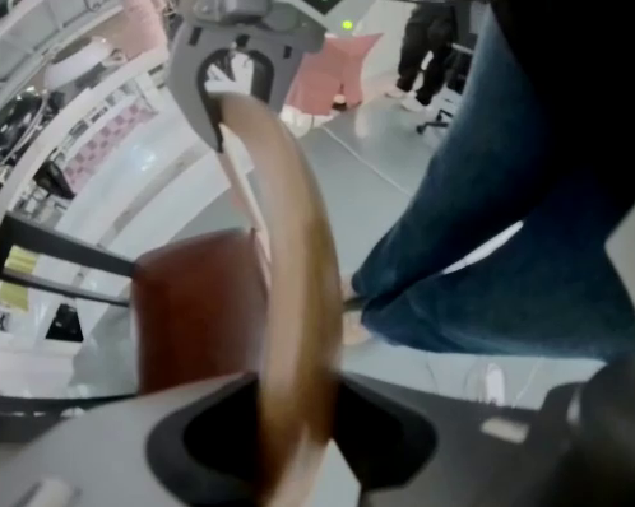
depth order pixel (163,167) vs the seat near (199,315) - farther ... pixel (163,167)
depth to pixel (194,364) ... 277 mm
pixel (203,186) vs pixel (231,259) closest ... pixel (231,259)
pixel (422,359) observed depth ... 657 mm
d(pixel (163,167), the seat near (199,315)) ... 740 mm
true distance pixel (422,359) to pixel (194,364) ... 787 mm
